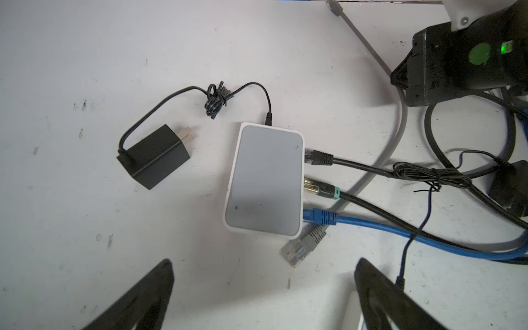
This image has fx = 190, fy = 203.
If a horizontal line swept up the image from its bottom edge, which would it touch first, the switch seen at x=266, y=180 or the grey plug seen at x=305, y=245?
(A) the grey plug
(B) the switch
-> A
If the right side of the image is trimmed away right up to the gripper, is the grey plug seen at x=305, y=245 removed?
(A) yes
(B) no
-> A
